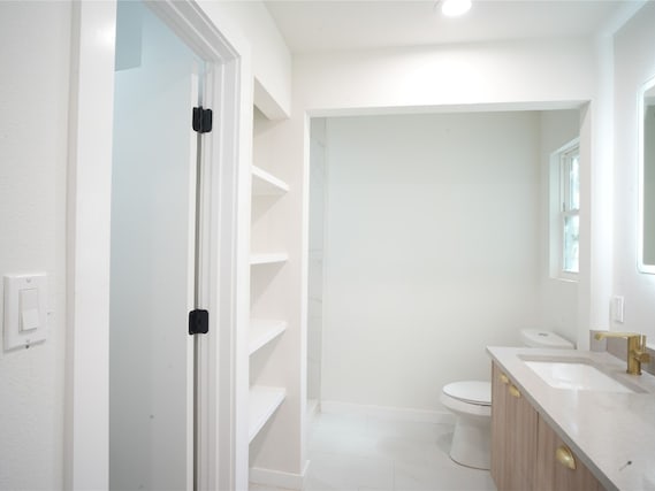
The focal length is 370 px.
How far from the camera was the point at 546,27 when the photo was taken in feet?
6.08

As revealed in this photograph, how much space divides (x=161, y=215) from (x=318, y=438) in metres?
1.99

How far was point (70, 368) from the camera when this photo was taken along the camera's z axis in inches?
26.9

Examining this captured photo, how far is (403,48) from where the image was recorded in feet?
6.68

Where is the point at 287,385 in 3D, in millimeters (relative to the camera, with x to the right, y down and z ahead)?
(-229, 796, 2089)

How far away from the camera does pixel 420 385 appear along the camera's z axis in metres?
2.90

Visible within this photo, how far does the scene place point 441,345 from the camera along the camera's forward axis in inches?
113

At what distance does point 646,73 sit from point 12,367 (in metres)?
2.33

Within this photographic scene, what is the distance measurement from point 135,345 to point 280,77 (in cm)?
146

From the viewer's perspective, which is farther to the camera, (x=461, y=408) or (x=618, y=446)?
(x=461, y=408)

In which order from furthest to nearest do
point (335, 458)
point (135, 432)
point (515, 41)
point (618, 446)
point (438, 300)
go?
1. point (438, 300)
2. point (335, 458)
3. point (515, 41)
4. point (135, 432)
5. point (618, 446)

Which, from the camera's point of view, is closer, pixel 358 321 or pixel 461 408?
pixel 461 408

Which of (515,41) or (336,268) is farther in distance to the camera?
(336,268)

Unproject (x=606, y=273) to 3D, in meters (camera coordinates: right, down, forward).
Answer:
(1.40, 0.14, 1.88)

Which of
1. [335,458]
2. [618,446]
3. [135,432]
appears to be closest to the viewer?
[618,446]

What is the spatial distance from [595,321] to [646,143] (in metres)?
0.87

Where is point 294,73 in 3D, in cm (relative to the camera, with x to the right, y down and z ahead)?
(-19, -100, 213)

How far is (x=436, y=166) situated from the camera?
290cm

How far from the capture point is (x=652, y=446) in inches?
38.2

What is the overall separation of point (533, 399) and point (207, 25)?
65.9 inches

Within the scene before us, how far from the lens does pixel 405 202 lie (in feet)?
9.65

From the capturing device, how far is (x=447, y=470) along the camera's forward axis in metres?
2.23

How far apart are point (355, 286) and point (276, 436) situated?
1.29m
